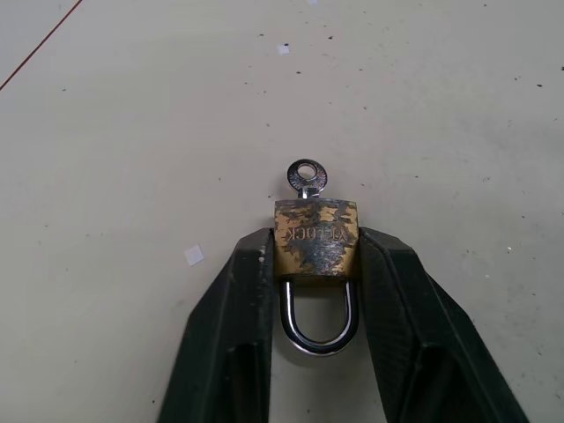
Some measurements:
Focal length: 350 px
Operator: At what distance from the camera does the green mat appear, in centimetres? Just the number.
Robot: Not in frame.
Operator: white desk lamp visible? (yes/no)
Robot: No.
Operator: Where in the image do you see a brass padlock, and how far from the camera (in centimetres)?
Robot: x=315, y=237, 9.0 cm
